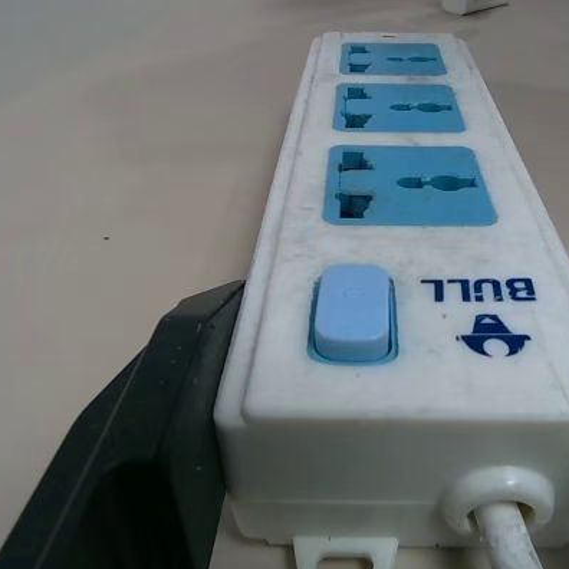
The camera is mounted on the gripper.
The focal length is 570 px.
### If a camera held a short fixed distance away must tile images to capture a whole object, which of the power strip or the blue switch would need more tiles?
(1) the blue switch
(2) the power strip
2

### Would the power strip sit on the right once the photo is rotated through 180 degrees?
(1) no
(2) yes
1

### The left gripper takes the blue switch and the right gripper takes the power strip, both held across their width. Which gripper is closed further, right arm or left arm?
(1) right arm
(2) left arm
2

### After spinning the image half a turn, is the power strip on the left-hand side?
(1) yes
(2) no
1

